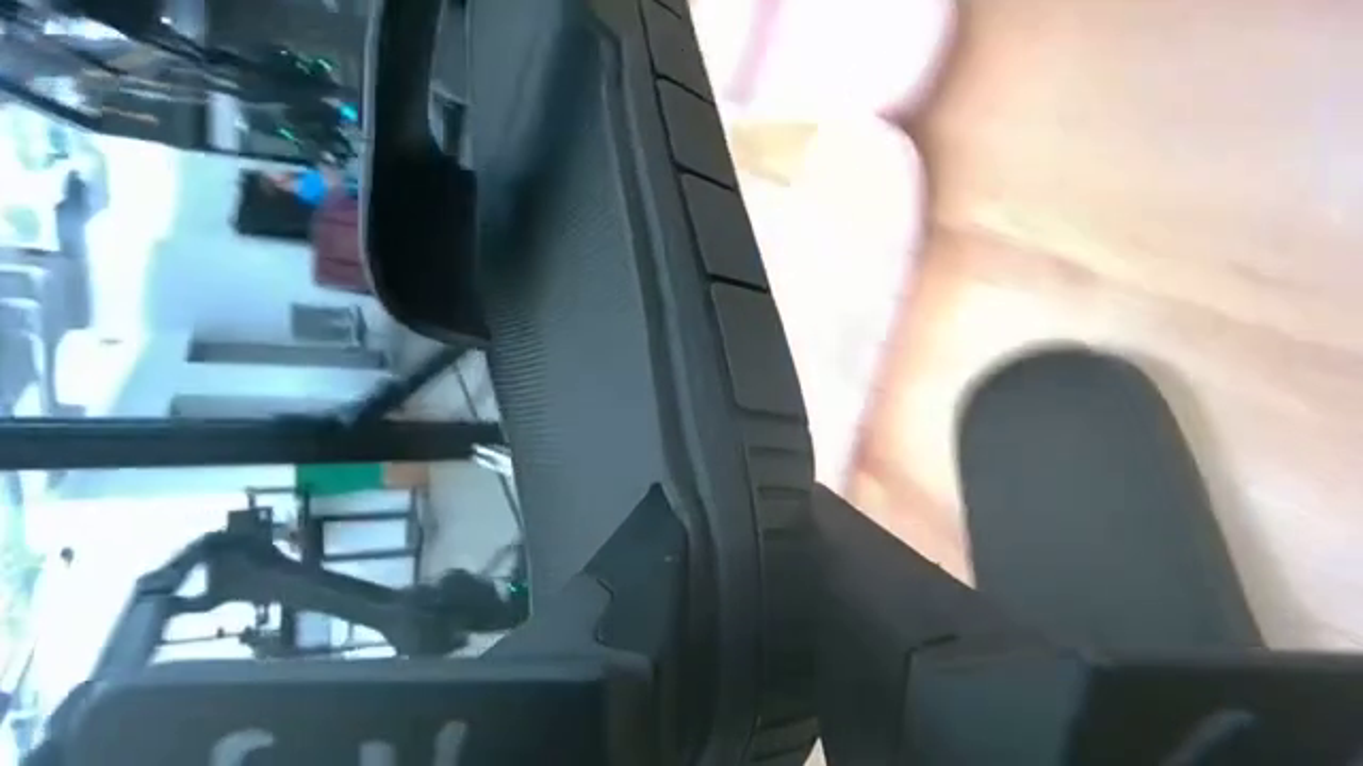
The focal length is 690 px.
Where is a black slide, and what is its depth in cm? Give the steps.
Pixel: (1099, 554)
Edges: (973, 560), (1201, 478)
Size in the image = √((1201 − 973)² + (560 − 478)²) = 242 px
True size ≈ 9.2 cm
Depth = focal length × true size / size in the image = 690 × 9.2 / 242 = 26.2 cm
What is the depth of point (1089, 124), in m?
0.285
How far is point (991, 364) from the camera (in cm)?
32.2
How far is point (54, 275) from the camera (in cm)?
464.5
